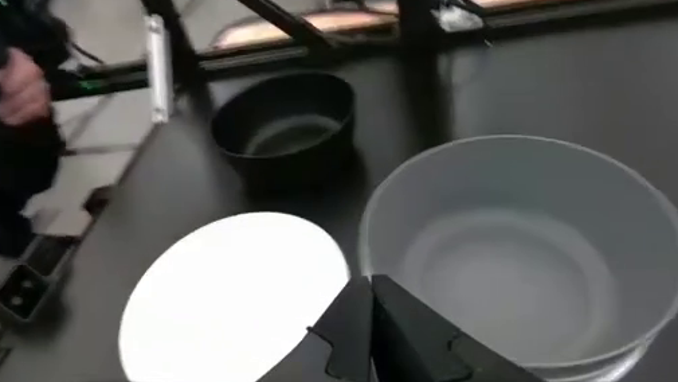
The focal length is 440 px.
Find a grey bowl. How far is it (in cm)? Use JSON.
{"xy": [518, 229], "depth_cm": 30.4}
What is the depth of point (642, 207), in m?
0.23
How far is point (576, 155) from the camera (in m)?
0.27
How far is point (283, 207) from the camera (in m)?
0.44
